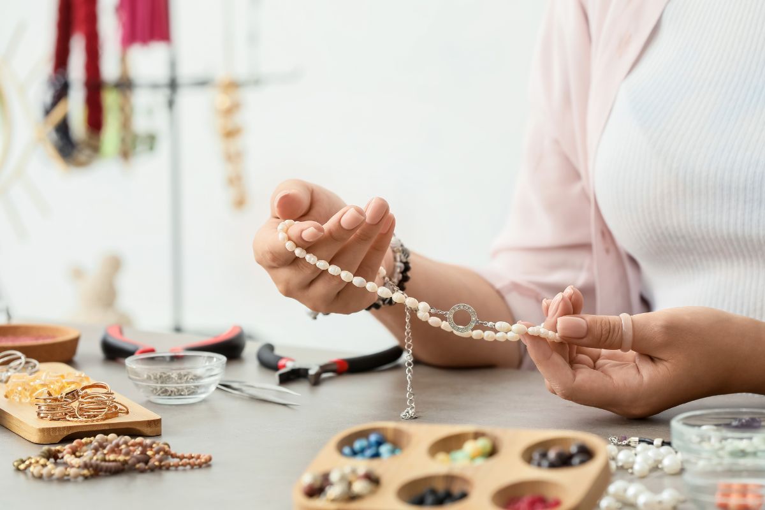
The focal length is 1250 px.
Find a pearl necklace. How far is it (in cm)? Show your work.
Position in the image: (421, 311)
Edges: (278, 238), (558, 341)
Size in the image = √((558 − 278)² + (341 − 238)²) = 298 px
Actual size ≈ 22.2 cm
Distance from the camera = focal length × actual size ÷ size in the image = 1250 × 22.2 ÷ 298 = 93.1 cm
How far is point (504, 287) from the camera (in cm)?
120.2
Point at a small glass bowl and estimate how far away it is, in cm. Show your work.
Position in the image: (176, 375)
Edges: (127, 375), (222, 375)
Size in the image = 222 − 127 = 95 px
Actual size ≈ 7.4 cm
Distance from the camera = focal length × actual size ÷ size in the image = 1250 × 7.4 ÷ 95 = 97.4 cm
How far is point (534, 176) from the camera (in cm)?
126.4
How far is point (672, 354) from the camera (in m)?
0.90
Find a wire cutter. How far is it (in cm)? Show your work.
Position in the image: (320, 369)
Edges: (262, 364), (397, 360)
Size in the image = √((397 − 262)² + (364 − 360)²) = 135 px
Actual size ≈ 11.8 cm
Distance from the camera = focal length × actual size ÷ size in the image = 1250 × 11.8 ÷ 135 = 109.3 cm
